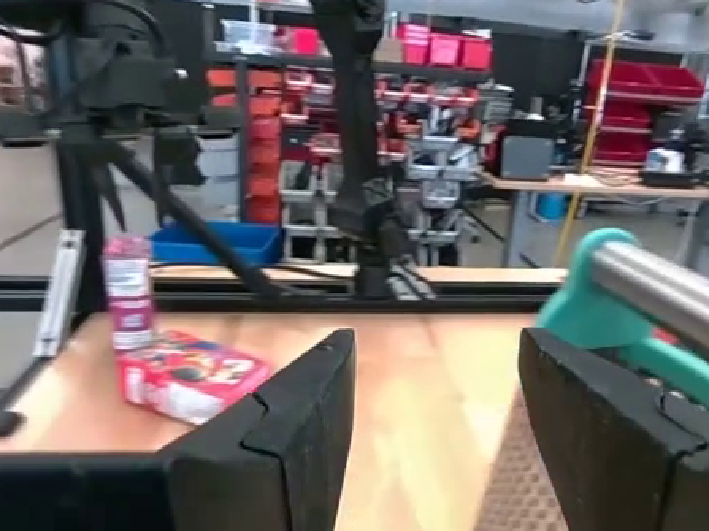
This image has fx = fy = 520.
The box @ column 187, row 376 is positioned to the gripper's left.
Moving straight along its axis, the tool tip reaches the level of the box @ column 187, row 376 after 30cm.
